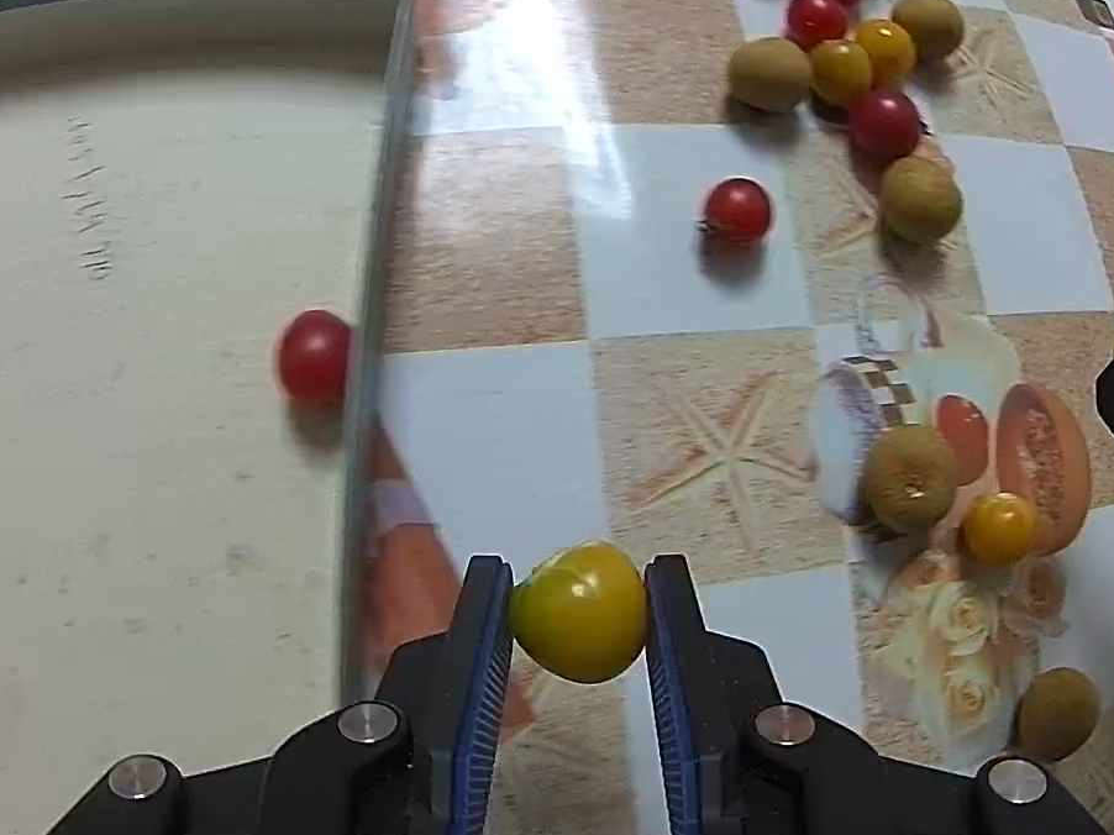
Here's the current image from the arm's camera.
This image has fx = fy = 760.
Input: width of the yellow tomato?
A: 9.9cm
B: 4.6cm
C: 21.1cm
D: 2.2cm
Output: D
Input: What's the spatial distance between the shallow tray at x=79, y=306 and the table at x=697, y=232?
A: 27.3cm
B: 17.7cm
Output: B
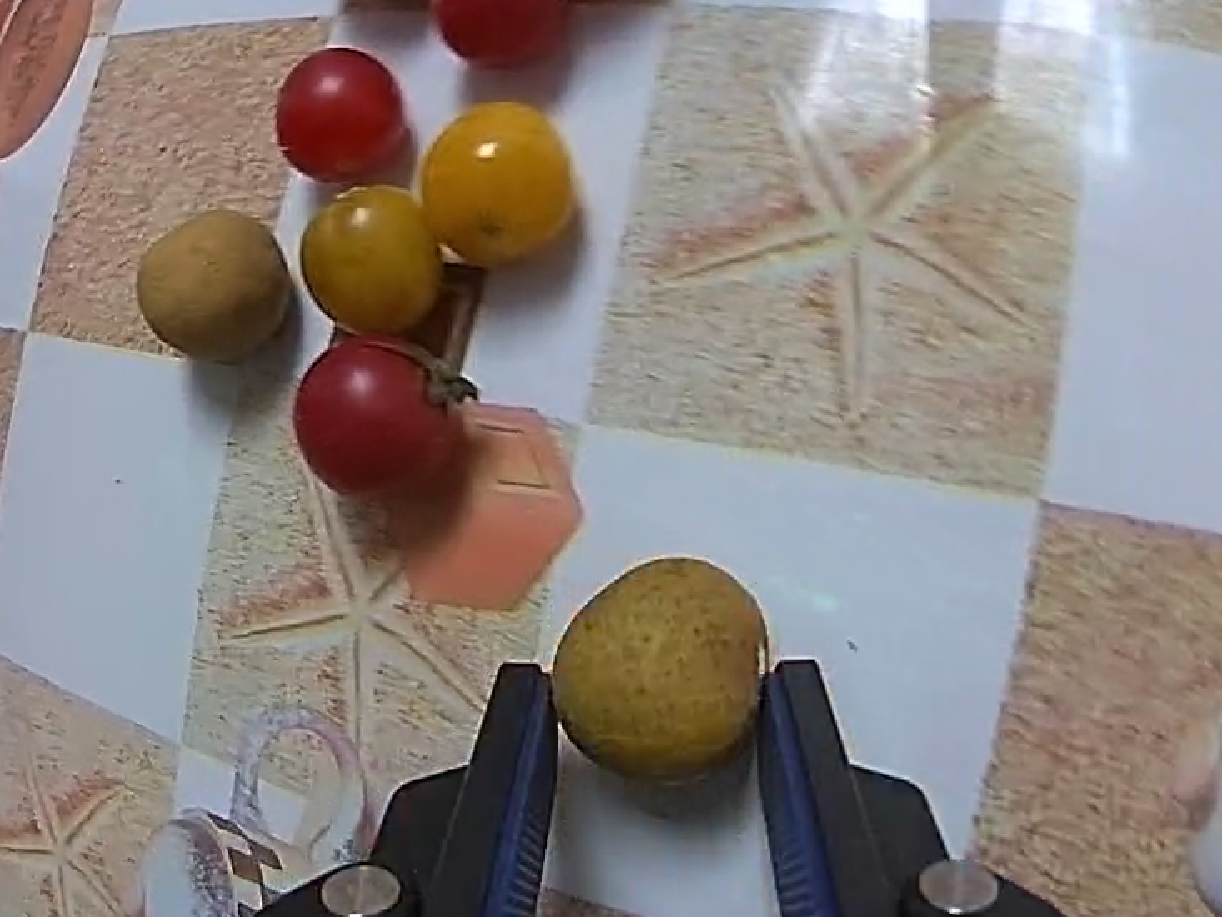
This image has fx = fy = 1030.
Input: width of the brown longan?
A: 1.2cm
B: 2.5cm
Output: B
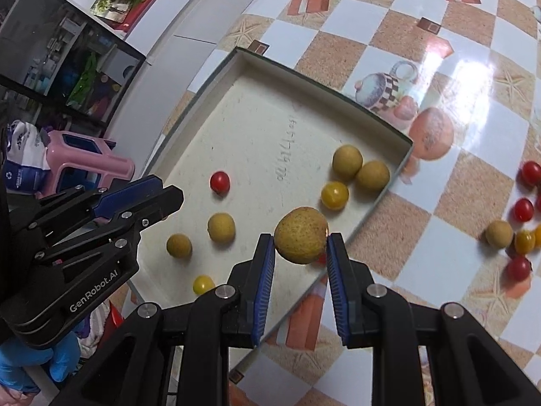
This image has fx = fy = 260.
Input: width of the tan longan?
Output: 2.4cm
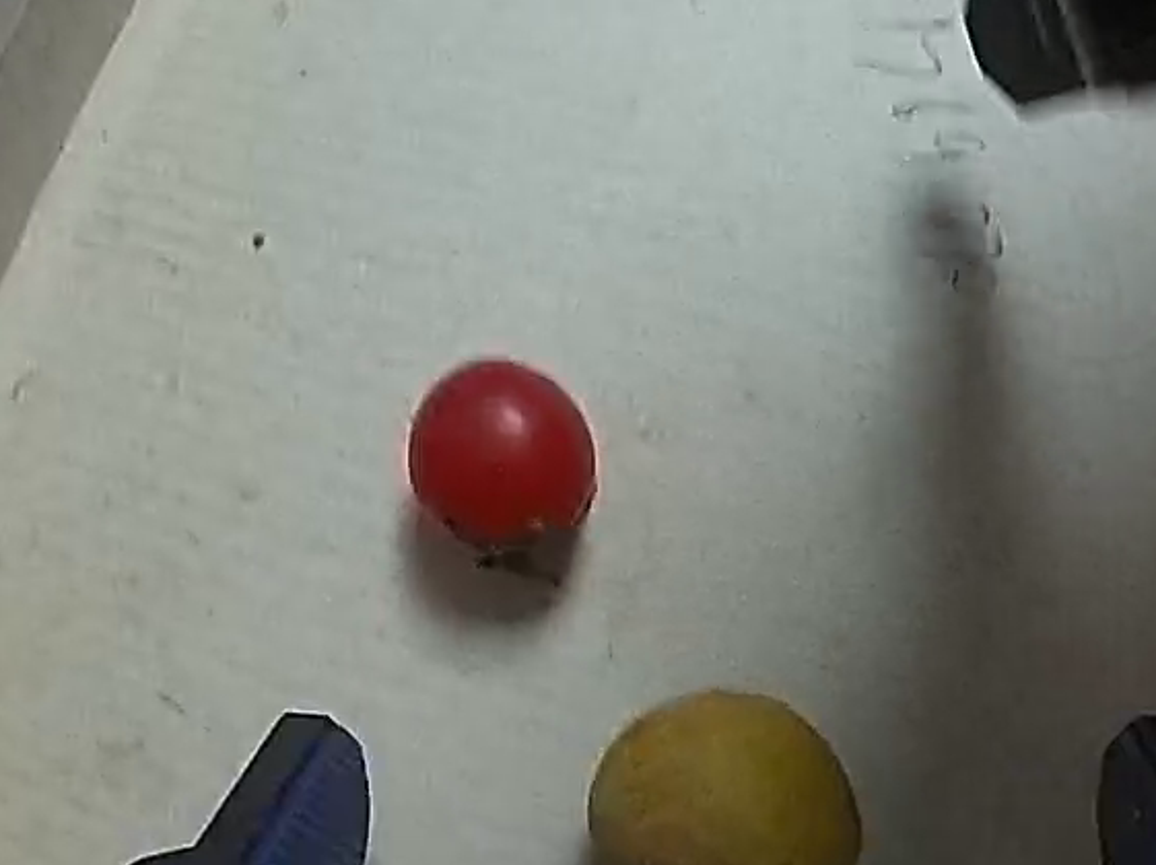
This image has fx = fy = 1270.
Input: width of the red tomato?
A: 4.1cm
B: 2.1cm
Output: B
